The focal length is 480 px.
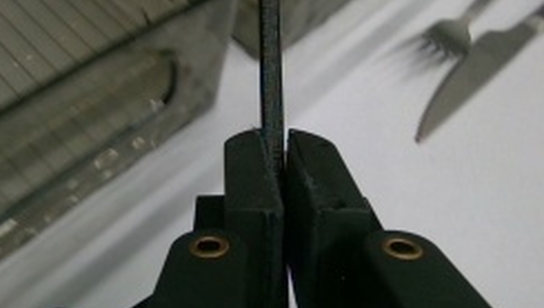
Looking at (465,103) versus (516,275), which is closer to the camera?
(516,275)

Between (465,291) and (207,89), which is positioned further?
(207,89)

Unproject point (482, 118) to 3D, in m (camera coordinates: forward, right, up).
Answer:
(0.259, 0.109, 0.019)

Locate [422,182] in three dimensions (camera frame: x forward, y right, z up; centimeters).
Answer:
(23.2, 7.0, -1.3)

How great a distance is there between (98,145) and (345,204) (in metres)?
0.115

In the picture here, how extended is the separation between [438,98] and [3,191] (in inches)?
8.24

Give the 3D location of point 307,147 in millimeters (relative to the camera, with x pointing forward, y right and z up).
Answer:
(101, 7, 1)

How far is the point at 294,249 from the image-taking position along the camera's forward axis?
3.56 inches

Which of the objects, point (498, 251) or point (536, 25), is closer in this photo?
point (498, 251)

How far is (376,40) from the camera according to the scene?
270 mm

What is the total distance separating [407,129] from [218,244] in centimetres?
19.0

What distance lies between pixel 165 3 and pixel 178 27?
6.8 cm

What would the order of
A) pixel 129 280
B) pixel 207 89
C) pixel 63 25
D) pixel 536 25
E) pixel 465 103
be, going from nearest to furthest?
pixel 129 280 < pixel 207 89 < pixel 63 25 < pixel 465 103 < pixel 536 25

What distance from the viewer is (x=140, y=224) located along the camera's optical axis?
0.195 m

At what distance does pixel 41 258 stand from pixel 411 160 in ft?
0.557

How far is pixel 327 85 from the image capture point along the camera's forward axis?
0.249 metres

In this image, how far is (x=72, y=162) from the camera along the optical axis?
16.2 cm

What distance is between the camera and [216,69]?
0.198 m

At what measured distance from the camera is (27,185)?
0.150 metres

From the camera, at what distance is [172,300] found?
6.1 cm

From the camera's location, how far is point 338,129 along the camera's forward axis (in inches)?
9.32

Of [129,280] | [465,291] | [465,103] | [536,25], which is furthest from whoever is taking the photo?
[536,25]
